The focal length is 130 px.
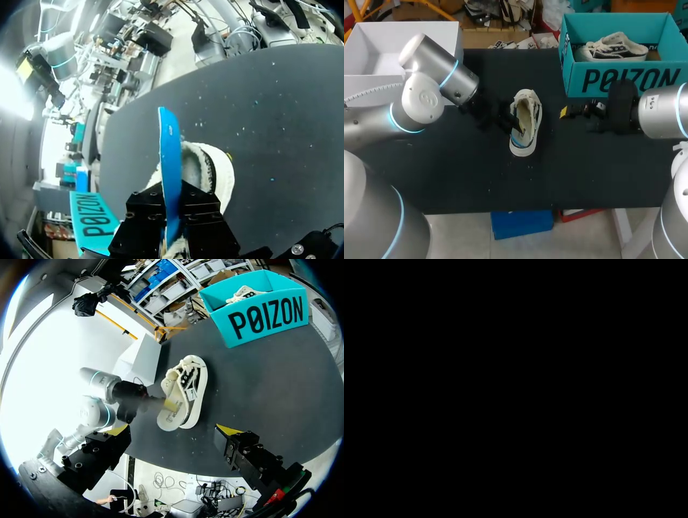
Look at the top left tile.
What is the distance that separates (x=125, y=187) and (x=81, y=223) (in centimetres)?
19.3

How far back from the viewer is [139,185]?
25.8cm

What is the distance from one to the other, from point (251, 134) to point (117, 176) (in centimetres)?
37.2

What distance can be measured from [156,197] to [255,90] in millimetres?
158

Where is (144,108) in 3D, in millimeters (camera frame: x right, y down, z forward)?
(-70, -54, 318)

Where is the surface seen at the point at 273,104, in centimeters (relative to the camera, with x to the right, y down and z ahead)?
(11.5, -3.1, 11.0)

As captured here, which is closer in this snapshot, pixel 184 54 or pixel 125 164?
pixel 125 164

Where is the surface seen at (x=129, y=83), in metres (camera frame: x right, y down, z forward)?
(-0.768, -0.836, 2.116)

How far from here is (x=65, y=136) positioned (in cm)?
315.0

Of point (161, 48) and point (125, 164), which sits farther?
point (161, 48)

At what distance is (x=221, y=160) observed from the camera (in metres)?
0.128

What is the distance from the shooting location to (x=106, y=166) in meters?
0.469

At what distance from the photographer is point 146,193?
92 millimetres

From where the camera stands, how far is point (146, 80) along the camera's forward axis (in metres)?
1.913

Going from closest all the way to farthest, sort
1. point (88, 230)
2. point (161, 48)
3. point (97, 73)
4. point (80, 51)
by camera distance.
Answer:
point (88, 230) < point (80, 51) < point (161, 48) < point (97, 73)

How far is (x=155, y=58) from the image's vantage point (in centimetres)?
188.0

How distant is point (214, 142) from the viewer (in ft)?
0.516

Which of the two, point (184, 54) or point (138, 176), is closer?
point (138, 176)

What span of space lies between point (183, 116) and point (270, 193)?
0.550 feet

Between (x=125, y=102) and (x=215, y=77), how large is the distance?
2.627m

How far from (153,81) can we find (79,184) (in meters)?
1.707

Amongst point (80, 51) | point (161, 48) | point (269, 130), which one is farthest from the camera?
point (161, 48)

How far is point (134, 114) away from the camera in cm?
35.3
